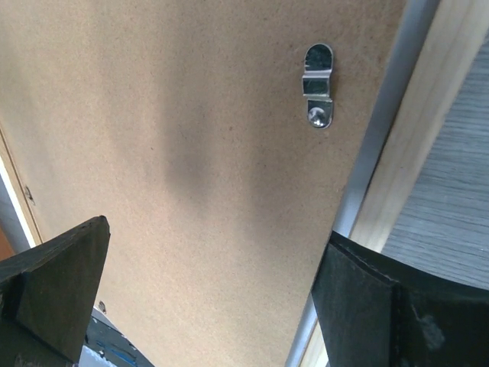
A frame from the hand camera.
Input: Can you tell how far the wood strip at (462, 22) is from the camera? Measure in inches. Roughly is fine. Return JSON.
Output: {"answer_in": 4}
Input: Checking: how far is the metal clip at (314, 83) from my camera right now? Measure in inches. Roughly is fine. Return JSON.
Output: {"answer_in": 5}
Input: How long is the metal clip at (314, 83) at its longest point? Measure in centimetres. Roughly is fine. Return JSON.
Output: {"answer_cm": 3}
